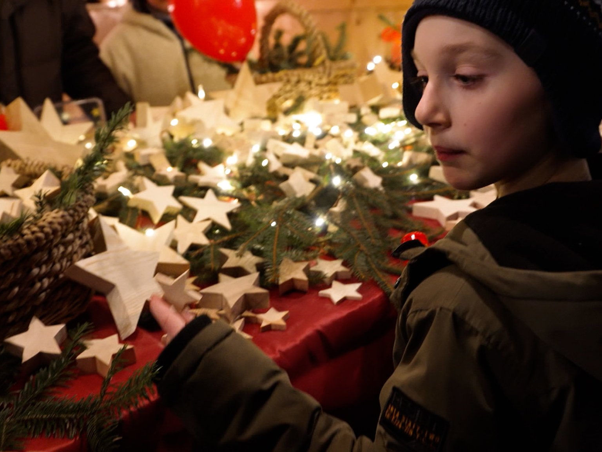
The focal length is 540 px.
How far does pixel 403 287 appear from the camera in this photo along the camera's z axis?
703 millimetres

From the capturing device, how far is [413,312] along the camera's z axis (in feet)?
2.12

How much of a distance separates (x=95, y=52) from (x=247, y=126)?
1330mm

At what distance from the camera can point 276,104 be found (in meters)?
2.06

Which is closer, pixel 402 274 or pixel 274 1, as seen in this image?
pixel 402 274

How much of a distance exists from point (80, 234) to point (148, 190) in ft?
1.32

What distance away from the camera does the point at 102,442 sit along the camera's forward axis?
0.67m

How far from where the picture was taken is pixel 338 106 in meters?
1.99

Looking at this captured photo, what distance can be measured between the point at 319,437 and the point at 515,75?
519 millimetres

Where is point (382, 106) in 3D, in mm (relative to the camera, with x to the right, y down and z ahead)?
(323, -476, 2160)

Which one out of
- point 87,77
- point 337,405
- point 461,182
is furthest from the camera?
point 87,77

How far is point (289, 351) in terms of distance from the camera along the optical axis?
35.4 inches

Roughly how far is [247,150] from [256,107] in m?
0.52

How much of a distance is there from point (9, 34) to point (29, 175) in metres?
1.45

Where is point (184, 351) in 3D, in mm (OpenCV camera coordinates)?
(-167, 181, 767)

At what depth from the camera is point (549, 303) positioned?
0.55 m

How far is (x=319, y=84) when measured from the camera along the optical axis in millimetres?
2112

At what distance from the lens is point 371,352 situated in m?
1.09

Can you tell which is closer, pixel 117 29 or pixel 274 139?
pixel 274 139

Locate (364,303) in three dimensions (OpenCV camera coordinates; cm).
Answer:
(12, 15, 103)

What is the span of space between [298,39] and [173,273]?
1595mm

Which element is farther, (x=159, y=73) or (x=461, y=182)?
(x=159, y=73)

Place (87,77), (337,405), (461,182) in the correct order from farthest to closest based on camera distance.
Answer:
(87,77), (337,405), (461,182)
